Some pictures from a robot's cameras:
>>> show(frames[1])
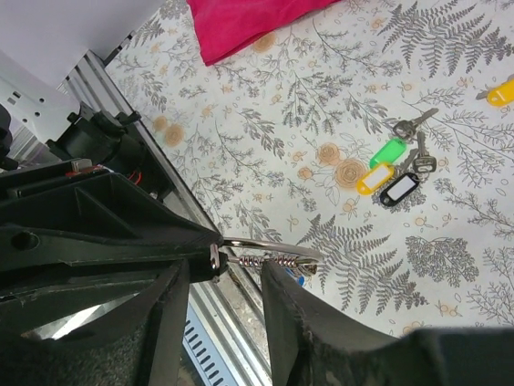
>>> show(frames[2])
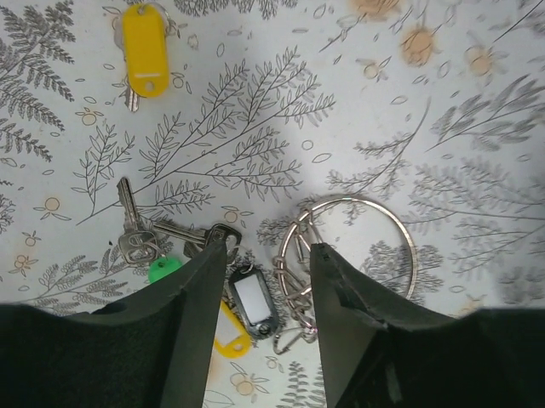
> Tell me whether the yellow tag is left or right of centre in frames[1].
right
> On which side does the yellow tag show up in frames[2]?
left
